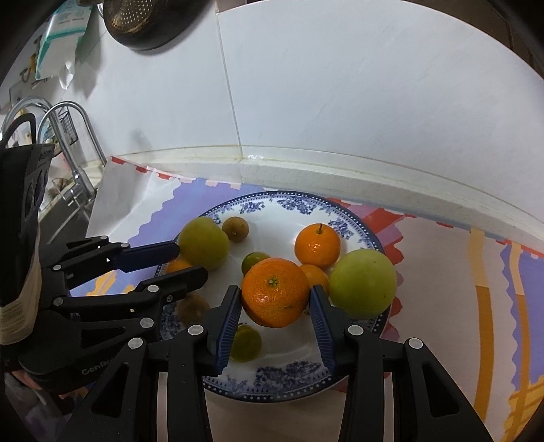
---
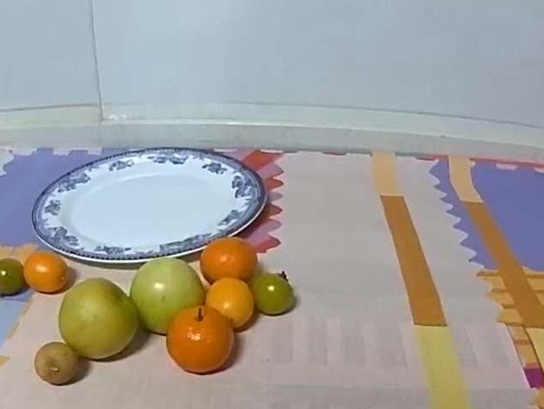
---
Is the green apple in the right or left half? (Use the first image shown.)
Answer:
right
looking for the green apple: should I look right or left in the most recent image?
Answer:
left
